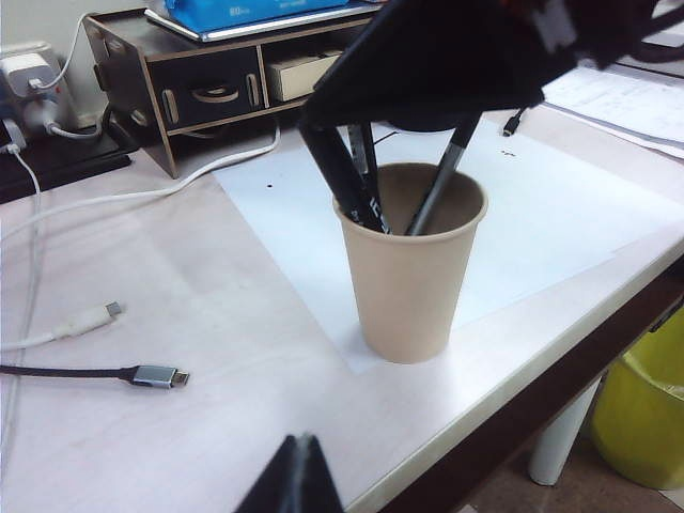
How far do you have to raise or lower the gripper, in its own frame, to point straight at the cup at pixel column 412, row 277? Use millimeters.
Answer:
down: 38 mm
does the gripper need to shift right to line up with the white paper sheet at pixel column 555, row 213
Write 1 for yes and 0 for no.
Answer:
1
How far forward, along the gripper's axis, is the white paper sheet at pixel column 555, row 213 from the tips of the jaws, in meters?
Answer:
approximately 0.296 m
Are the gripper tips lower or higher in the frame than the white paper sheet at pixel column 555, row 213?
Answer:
lower
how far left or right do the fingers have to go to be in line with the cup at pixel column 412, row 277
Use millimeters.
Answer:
right: 36 mm
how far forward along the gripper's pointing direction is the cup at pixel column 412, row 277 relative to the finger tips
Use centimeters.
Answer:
approximately 12.8 cm
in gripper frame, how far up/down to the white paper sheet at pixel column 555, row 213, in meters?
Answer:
down: 0.079 m
